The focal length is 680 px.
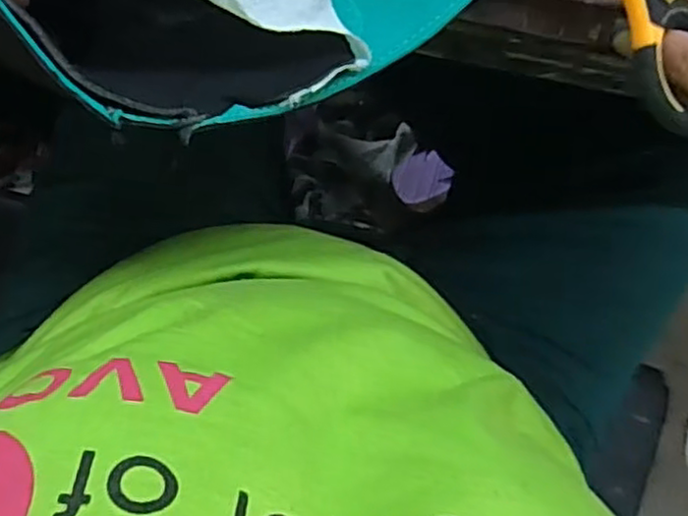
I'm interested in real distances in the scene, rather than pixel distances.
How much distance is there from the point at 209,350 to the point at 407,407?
0.076m

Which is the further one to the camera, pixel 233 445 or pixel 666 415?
pixel 666 415

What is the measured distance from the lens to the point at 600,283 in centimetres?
51.0

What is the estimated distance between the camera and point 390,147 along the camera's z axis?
1.078 meters

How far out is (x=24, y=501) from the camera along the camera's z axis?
19.5 cm

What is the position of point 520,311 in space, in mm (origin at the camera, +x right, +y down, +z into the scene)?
(125, 33, 543)

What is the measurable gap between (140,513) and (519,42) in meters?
0.284

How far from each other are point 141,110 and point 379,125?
850 millimetres

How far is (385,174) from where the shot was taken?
3.530ft

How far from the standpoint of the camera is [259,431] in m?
0.236

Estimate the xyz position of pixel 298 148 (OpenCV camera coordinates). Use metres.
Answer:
(-0.074, -0.173, 1.042)

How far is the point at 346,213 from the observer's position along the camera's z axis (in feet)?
3.552

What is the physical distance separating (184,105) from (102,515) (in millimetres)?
145

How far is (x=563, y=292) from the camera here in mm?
526

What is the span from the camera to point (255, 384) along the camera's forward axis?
254 mm

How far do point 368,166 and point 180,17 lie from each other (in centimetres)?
78.3

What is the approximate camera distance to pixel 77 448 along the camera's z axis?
209mm

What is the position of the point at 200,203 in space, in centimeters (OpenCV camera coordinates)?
(-9.8, -3.7, 44.7)
